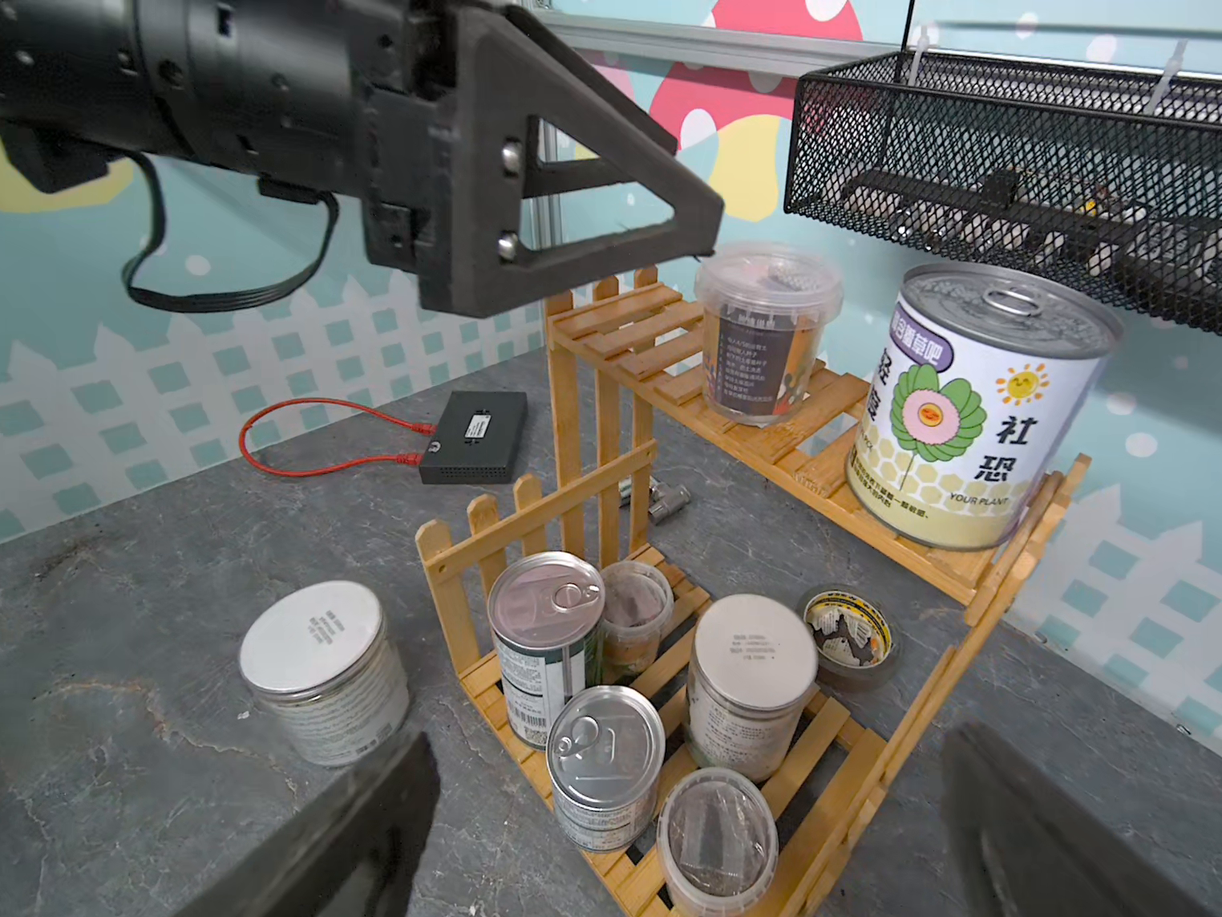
Q: What's the actual width across the short pull-tab tin at x=608, y=758? Measure in cm.
A: Maybe 7.3 centimeters.
Q: How far from the tape roll at x=854, y=636 is the short pull-tab tin at x=608, y=758? Measure in cm.
A: The distance is about 27.3 centimeters.
Q: Along the viewing direction, how far away is the short pull-tab tin at x=608, y=758? Measure in cm.
A: Roughly 34.6 centimeters from the viewpoint.
Q: Camera distance of the tall pull-tab tin at x=547, y=633? Measure in cm.
A: Somewhere near 33.9 centimeters.
